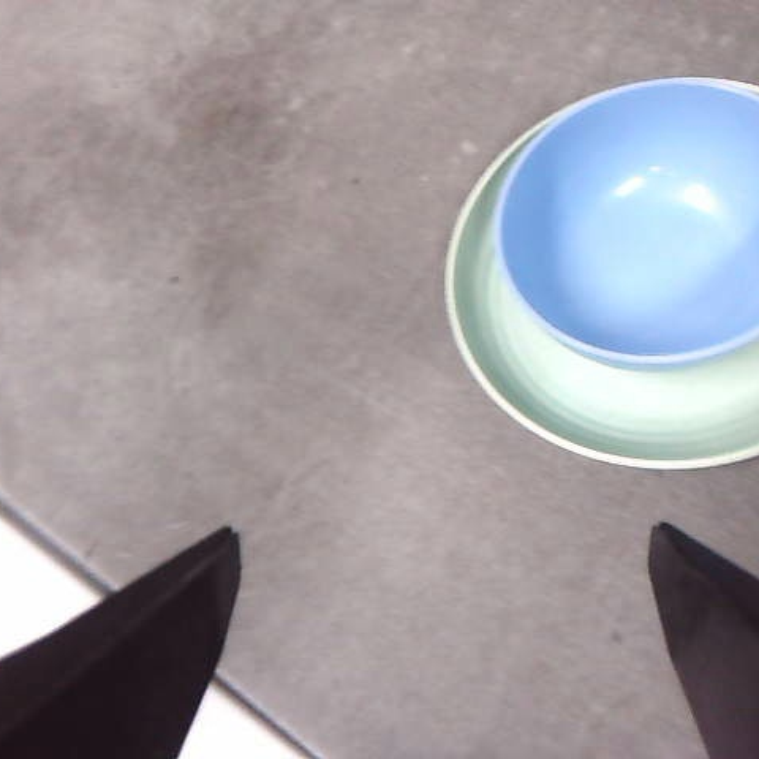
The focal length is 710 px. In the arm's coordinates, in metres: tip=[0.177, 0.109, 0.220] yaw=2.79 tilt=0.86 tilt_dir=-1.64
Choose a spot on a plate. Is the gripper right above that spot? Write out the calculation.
Plate: pixel (736, 407)
Where the gripper would land: (586, 649)
Offset right in the image ≈ 0.073 m
Offset up in the image ≈ 0.098 m
Image right, in the arm's axes = (cos(yaw), sin(yaw)) = (cos(2.79), sin(2.79)) = (-0.939, 0.344)
Image up, in the arm's axes = (-sin(yaw), cos(yaw)) = (-0.344, -0.939)
Move = offset right × image right + offset up × image up = 0.073 × (-0.939, 0.344) + 0.098 × (-0.344, -0.939) = (-0.102, -0.067) m
Target = tip + move = (0.177, 0.109) + (-0.102, -0.067) = (0.075, 0.042) m
Distance to move = √((-0.102)² + (-0.067)²) = 0.122 m
Lined up (within 0.02 m)? 0.122 ≥ 0.02, so no
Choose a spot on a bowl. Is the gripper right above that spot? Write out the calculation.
Bowl: pixel (669, 214)
Where the gripper would land: (586, 649)
Offset right in the image ≈ 0.057 m
Offset up in the image ≈ 0.204 m
Image right, in the arm's axes = (cos(yaw), sin(yaw)) = (cos(2.79), sin(2.79)) = (-0.939, 0.344)
Image up, in the arm's axes = (-sin(yaw), cos(yaw)) = (-0.344, -0.939)
Move = offset right × image right + offset up × image up = 0.057 × (-0.939, 0.344) + 0.204 × (-0.344, -0.939) = (-0.124, -0.172) m
Target = tip + move = (0.177, 0.109) + (-0.124, -0.172) = (0.053, -0.063) m
Distance to move = √((-0.124)² + (-0.172)²) = 0.212 m
Lined up (within 0.02 m)? 0.212 ≥ 0.02, so no
